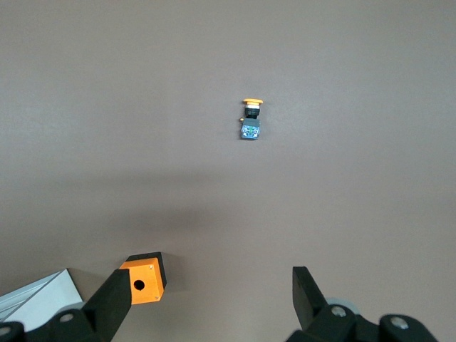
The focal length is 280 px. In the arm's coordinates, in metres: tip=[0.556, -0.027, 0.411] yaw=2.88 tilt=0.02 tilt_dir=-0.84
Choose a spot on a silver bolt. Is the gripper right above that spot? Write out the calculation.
Silver bolt: pixel (397, 322)
Where the gripper would land: (226, 180)
Error right in the picture ≈ 0.070 m
Error up in the picture ≈ 0.014 m (as if seen from straight overhead; perspective puts the point's pixel below the landing spot)
Picture right, in the arm's axes = (cos(yaw), sin(yaw)) = (cos(2.88), sin(2.88)) = (-0.966, 0.259)
Picture up, in the arm's axes = (-sin(yaw), cos(yaw)) = (-0.259, -0.966)
Move = error right * picture right + error up * picture up = 0.070 * (-0.966, 0.259) + 0.014 * (-0.259, -0.966) = (-0.071, 0.005) m
Target = tip + move = (0.556, -0.027) + (-0.071, 0.005) = (0.485, -0.022) m
Distance to move = sqrt((-0.071)^2 + 0.005^2) = 0.071 m
Lined up (within 0.02 m)? 0.071 >= 0.02, so no
